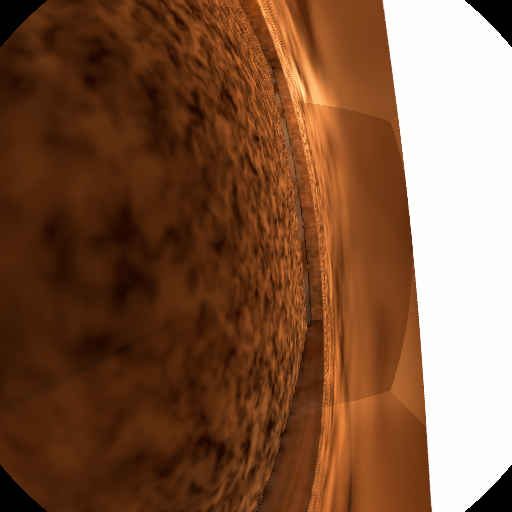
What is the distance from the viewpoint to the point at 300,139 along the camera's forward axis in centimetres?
132.2

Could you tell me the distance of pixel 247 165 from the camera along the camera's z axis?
36.2 centimetres

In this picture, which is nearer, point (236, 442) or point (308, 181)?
point (236, 442)

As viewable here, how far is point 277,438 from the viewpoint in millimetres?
393

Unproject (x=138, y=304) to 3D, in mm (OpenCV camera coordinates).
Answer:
(-77, 32, 113)

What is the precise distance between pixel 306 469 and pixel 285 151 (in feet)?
4.93

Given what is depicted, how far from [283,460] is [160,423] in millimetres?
548

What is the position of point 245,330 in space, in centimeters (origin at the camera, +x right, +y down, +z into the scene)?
(-1.5, 11.0, 28.0)

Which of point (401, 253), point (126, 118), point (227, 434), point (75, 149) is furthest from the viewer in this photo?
point (227, 434)

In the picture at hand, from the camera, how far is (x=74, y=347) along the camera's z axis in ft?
0.21

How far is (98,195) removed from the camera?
3.43 inches

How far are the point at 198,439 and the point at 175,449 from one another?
1.44 inches

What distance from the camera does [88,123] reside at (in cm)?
7.1

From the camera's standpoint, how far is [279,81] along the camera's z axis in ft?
4.27

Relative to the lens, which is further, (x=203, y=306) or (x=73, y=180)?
(x=203, y=306)

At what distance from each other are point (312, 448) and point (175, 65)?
34.37 inches

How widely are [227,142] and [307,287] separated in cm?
115.6

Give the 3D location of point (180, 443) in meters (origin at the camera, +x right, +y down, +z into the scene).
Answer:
(-0.066, 0.163, 0.109)

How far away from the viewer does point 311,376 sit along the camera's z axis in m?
0.77

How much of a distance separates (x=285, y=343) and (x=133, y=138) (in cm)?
59.4

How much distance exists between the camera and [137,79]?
0.322 ft

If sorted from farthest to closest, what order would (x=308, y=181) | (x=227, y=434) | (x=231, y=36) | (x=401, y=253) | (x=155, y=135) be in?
1. (x=308, y=181)
2. (x=231, y=36)
3. (x=227, y=434)
4. (x=155, y=135)
5. (x=401, y=253)

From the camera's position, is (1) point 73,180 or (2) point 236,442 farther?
(2) point 236,442
